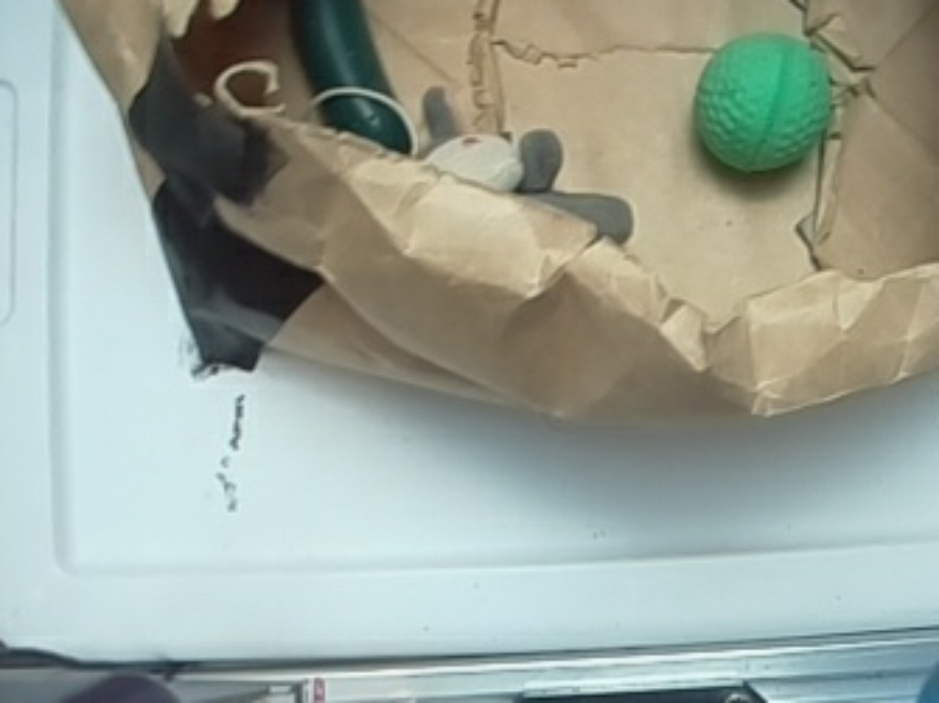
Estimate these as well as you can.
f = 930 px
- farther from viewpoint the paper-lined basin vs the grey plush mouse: The grey plush mouse
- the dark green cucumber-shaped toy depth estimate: 29.4cm
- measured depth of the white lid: 29.2cm
